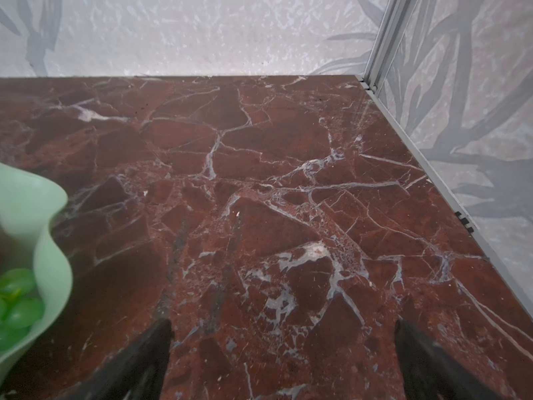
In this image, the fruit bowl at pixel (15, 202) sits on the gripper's left.
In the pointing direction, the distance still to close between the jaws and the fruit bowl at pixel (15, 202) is 8.7 cm.
